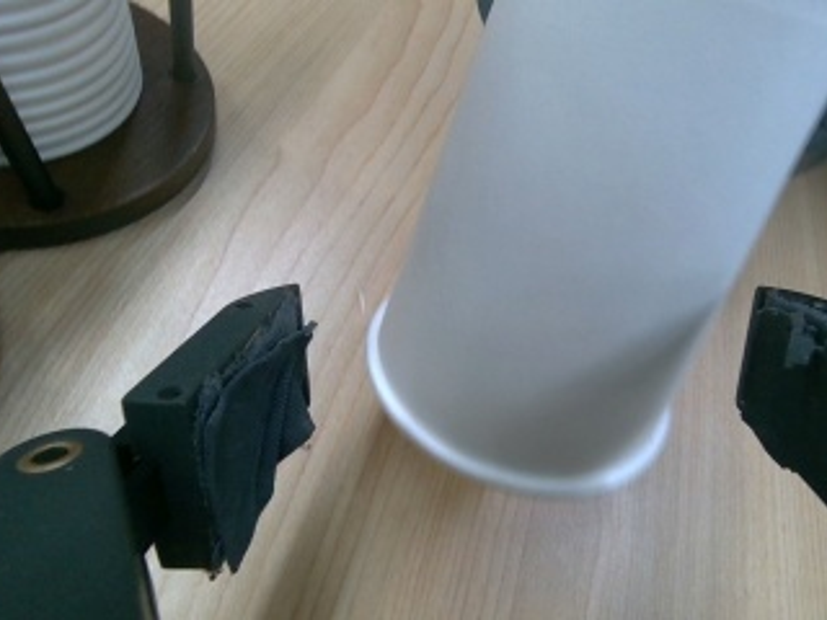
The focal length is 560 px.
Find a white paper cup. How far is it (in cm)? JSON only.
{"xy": [639, 109], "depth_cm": 8.1}
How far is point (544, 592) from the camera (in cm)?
15.1
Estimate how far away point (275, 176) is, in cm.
19.3
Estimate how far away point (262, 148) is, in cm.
19.8
